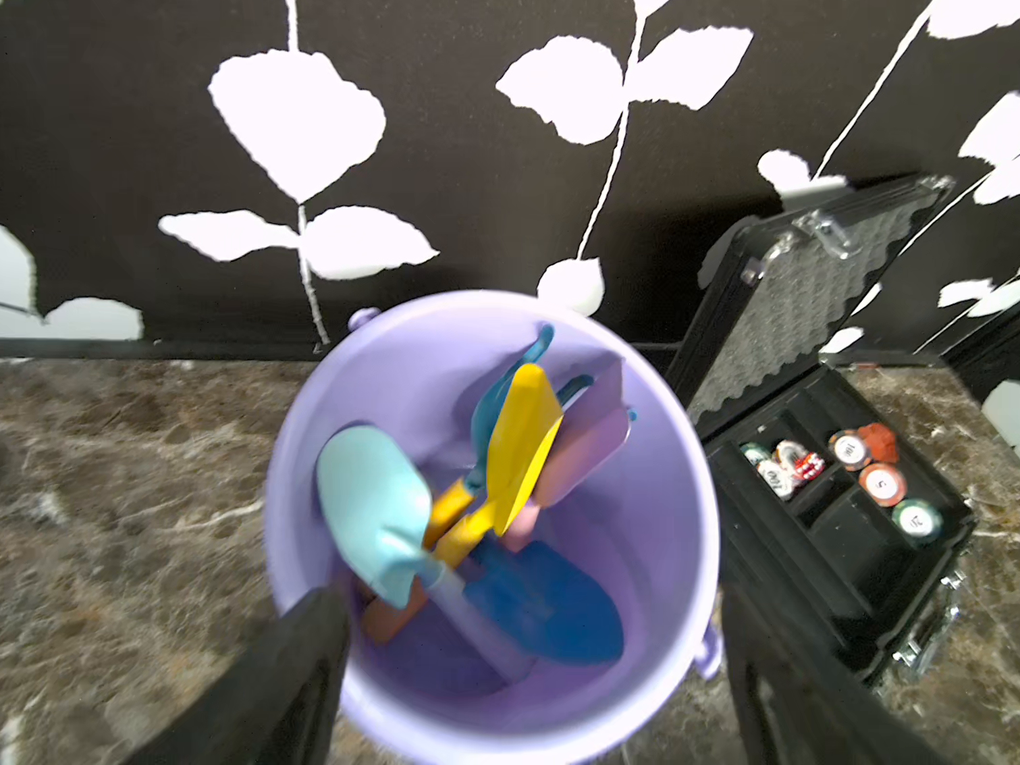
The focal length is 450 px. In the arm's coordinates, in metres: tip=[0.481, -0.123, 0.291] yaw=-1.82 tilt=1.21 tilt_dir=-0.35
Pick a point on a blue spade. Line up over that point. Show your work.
Blue spade: at (549, 607)
Going straight down, the gripper lands at: (434, 722)
Gap right in the picture ≈ 0.046 m
Gap up in the picture ≈ 0.038 m
Picture right, in the arm's axes = (cos(yaw), sin(yaw)) = (cos(-1.82), sin(-1.82)) = (-0.247, -0.969)
Picture up, in the arm's axes = (-sin(yaw), cos(yaw)) = (0.969, -0.247)
Move = gap right · picture right + gap up · picture up = 0.046 · (-0.247, -0.969) + 0.038 · (0.969, -0.247) = (0.025, -0.054) m
Goal = tip + move = (0.481, -0.123) + (0.025, -0.054) = (0.506, -0.177) m
Length of the move = √(0.025² + (-0.054)²) = 0.060 m
Lined up to begin with (within 0.02 m)? 0.060 ≥ 0.02, so no
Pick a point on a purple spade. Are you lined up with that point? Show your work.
Purple spade: at (591, 437)
Going straight down, the gripper lands at: (434, 722)
Gap right in the picture ≈ 0.052 m
Gap up in the picture ≈ 0.096 m
Picture right, in the arm's axes = (cos(yaw), sin(yaw)) = (cos(-1.82), sin(-1.82)) = (-0.247, -0.969)
Picture up, in the arm's axes = (-sin(yaw), cos(yaw)) = (0.969, -0.247)
Move = gap right · picture right + gap up · picture up = 0.052 · (-0.247, -0.969) + 0.096 · (0.969, -0.247) = (0.080, -0.074) m
Goal = tip + move = (0.481, -0.123) + (0.080, -0.074) = (0.561, -0.197) m
Length of the move = √(0.080² + (-0.074)²) = 0.109 m
Lined up (within 0.02 m)? 0.109 ≥ 0.02, so no
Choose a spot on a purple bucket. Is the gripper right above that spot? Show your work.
Purple bucket: at (278, 509)
Going straight down, the gripper lands at: (434, 722)
Gap right in the picture ≈ -0.082 m
Gap up in the picture ≈ 0.049 m
Picture right, in the arm's axes = (cos(yaw), sin(yaw)) = (cos(-1.82), sin(-1.82)) = (-0.247, -0.969)
Picture up, in the arm's axes = (-sin(yaw), cos(yaw)) = (0.969, -0.247)
Move = gap right · picture right + gap up · picture up = -0.082 · (-0.247, -0.969) + 0.049 · (0.969, -0.247) = (0.068, 0.067) m
Goal = tip + move = (0.481, -0.123) + (0.068, 0.067) = (0.549, -0.056) m
Length of the move = √(0.068² + 0.067²) = 0.095 m
Lined up (within 0.02 m)? 0.095 ≥ 0.02, so no
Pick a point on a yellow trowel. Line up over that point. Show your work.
Yellow trowel: at (519, 437)
Going straight down, the gripper lands at: (434, 722)
Gap right in the picture ≈ 0.021 m
Gap up in the picture ≈ 0.109 m
Picture right, in the arm's axes = (cos(yaw), sin(yaw)) = (cos(-1.82), sin(-1.82)) = (-0.247, -0.969)
Picture up, in the arm's axes = (-sin(yaw), cos(yaw)) = (0.969, -0.247)
Move = gap right · picture right + gap up · picture up = 0.021 · (-0.247, -0.969) + 0.109 · (0.969, -0.247) = (0.100, -0.047) m
Goal = tip + move = (0.481, -0.123) + (0.100, -0.047) = (0.581, -0.170) m
Length of the move = √(0.100² + (-0.047)²) = 0.110 m
Lined up to begin with (within 0.02 m)? 0.110 ≥ 0.02, so no
